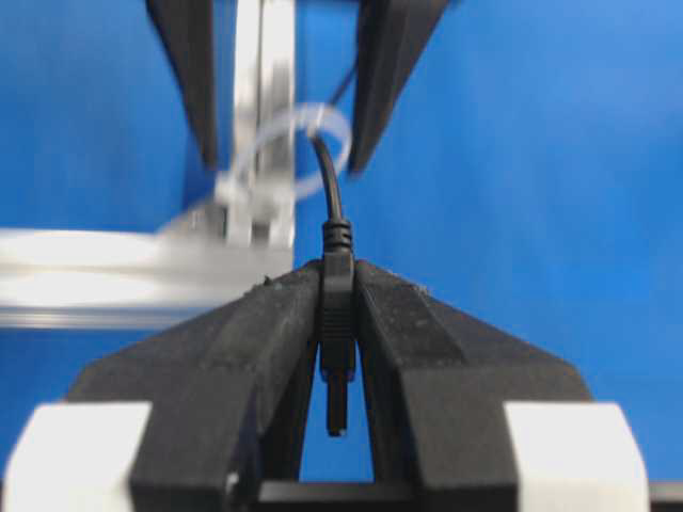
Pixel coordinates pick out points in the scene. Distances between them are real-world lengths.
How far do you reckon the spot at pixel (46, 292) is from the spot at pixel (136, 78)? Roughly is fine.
14 centimeters
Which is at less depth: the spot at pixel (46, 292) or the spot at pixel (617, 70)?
the spot at pixel (46, 292)
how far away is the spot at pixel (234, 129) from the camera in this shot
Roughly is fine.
31 centimeters
